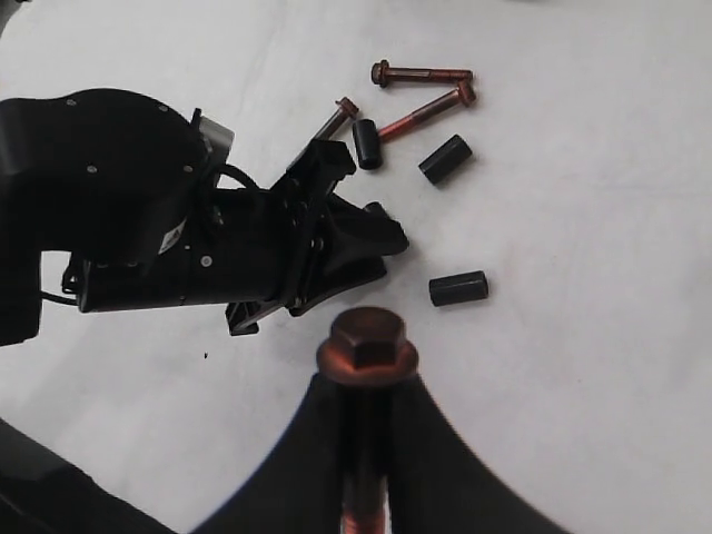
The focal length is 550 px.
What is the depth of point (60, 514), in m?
0.427
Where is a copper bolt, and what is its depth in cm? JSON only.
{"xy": [463, 95], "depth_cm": 37.1}
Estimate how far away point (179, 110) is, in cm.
49.3
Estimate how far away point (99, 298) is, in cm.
24.4
